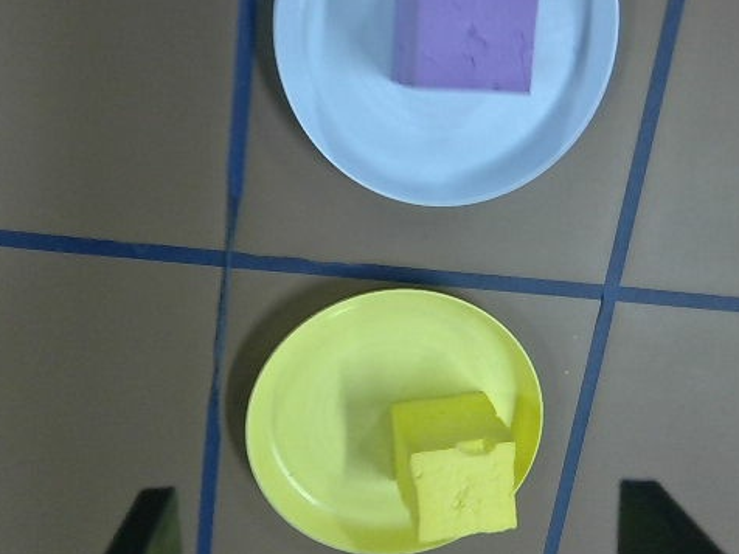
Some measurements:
How far is the round yellow plastic plate located at column 323, row 427 from me, looking through this camera? Answer 'None' if you can't see it. about 465 mm
hey which is further back, the purple foam block or point column 660, row 135
Answer 'None' if you can't see it. point column 660, row 135
The pale blue round plate located at column 337, row 55 — depth? Answer 'None' if you can't see it. about 389 mm
Camera-to-point column 407, row 95 range? about 401 mm
what depth is the yellow foam block at
Answer 'None' if you can't see it. about 407 mm
